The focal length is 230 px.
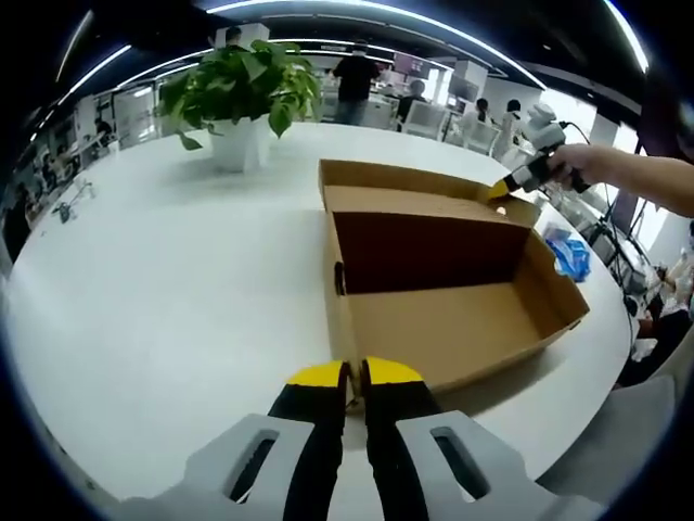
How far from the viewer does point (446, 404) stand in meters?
0.170

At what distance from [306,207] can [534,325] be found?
1.278 ft

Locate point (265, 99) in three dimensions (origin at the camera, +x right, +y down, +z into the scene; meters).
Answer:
(-0.168, -0.295, 0.325)

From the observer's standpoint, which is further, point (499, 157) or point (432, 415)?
point (499, 157)

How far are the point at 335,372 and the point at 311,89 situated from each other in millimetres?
530

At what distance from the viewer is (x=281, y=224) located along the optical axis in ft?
1.058

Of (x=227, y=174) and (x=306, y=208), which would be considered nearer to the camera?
(x=306, y=208)

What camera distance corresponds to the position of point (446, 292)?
0.842ft

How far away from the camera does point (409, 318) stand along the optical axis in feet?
0.734

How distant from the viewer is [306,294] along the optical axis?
242 mm

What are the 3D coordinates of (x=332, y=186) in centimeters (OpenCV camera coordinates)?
(-3.4, -10.6, 32.3)

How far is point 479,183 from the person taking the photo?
361 mm

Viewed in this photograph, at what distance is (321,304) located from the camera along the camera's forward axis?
23.6 centimetres

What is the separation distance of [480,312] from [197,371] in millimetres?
310

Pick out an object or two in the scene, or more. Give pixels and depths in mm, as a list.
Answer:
- shoe box [450, 325]: 222 mm
- table [163, 293]: 201 mm

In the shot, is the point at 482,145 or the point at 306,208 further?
the point at 482,145

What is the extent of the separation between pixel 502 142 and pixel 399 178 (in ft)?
9.974

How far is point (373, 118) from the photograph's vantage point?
2557 millimetres
